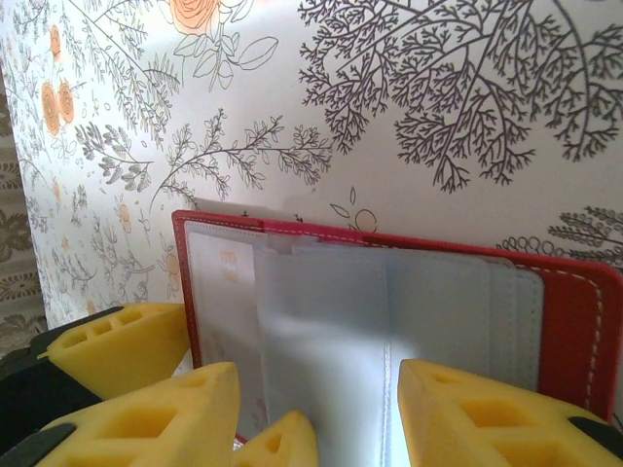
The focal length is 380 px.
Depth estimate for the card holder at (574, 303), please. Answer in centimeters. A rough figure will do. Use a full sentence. From the viewpoint of this photo, the card holder at (574, 303) is 8 centimeters away.
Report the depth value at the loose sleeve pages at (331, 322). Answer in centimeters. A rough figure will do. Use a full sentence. Measured from the camera, the loose sleeve pages at (331, 322) is 11 centimeters away.
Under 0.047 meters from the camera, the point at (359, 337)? No
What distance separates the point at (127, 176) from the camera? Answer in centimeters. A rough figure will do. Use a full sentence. The estimated depth of the point at (127, 176) from the camera is 22 centimeters.
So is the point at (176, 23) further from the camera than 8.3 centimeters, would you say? Yes
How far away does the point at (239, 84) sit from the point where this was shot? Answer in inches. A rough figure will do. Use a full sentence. Looking through the camera, the point at (239, 84) is about 5 inches away.
